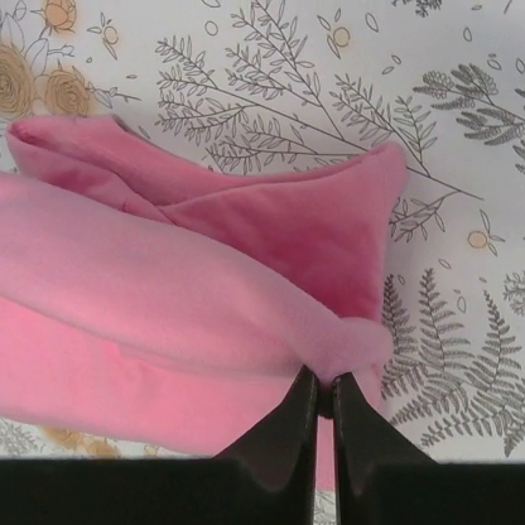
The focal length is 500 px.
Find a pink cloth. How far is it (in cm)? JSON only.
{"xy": [152, 295], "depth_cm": 16.2}
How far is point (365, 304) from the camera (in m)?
0.23
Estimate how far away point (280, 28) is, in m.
0.22
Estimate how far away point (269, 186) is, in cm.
23.5
